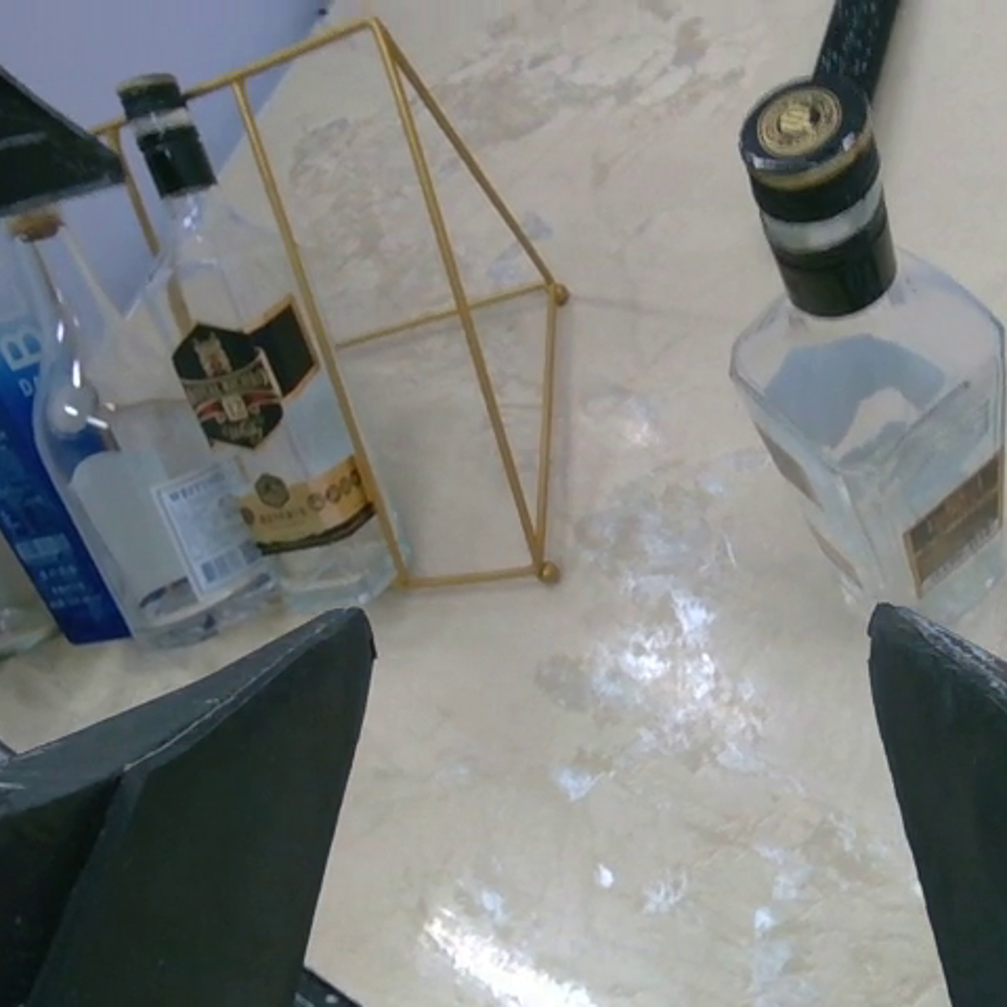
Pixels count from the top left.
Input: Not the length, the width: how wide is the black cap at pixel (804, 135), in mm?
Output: 27 millimetres
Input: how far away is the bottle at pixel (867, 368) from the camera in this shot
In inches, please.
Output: 9.8 inches
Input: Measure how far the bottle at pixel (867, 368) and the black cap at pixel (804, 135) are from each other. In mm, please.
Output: 74 millimetres
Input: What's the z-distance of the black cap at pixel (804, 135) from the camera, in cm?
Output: 19.4 centimetres
